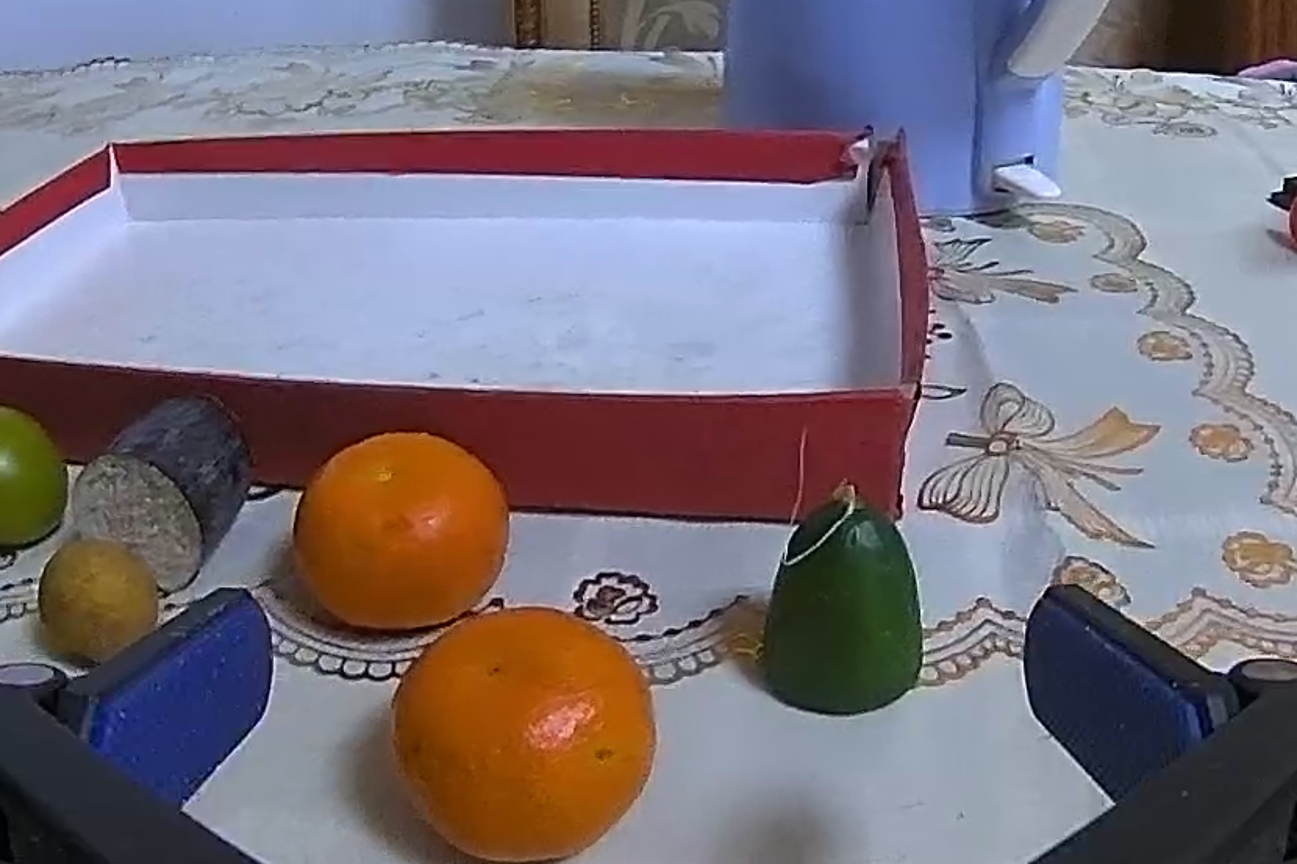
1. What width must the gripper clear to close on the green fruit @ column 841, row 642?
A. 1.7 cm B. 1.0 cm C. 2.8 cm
C
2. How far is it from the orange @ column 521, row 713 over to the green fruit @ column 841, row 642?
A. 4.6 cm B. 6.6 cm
B
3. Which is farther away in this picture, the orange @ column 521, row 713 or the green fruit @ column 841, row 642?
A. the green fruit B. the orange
A
